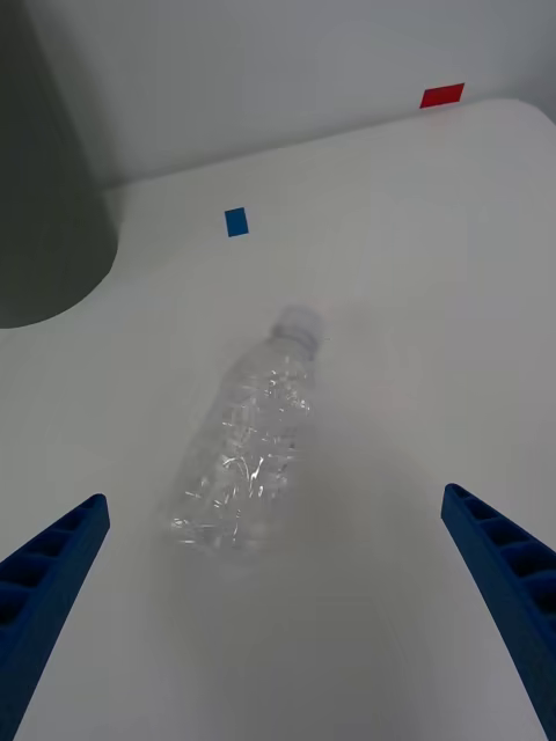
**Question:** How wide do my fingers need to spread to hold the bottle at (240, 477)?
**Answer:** Probably around 6.8 centimeters.

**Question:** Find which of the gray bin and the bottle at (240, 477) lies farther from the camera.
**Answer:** The more distant is the gray bin.

